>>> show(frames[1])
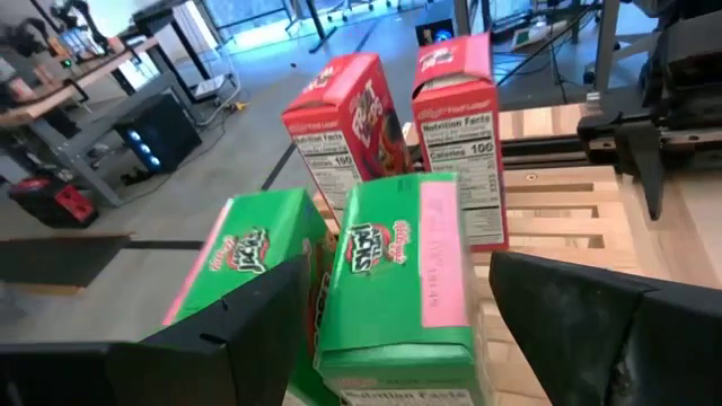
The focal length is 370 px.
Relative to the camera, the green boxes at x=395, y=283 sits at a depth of 0.098 meters.
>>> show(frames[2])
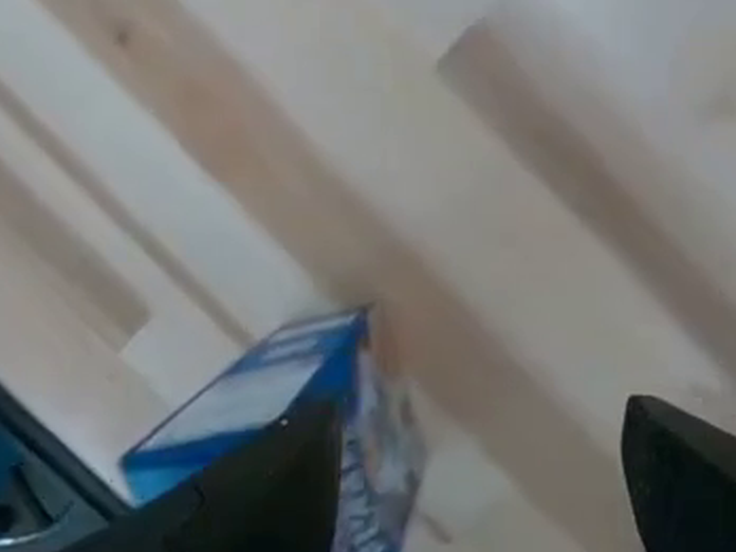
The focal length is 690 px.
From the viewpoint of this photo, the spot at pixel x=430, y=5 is 0.239 meters away.
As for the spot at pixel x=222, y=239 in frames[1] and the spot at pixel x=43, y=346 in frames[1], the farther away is the spot at pixel x=222, y=239 in frames[1].
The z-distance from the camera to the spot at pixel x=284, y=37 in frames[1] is 4.479 meters.
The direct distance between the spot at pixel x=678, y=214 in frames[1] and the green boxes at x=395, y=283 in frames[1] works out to 0.474 meters.
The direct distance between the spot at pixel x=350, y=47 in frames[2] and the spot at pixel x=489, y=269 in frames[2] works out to 0.094 meters.
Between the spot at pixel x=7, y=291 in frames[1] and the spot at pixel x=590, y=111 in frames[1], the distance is 3.090 meters.
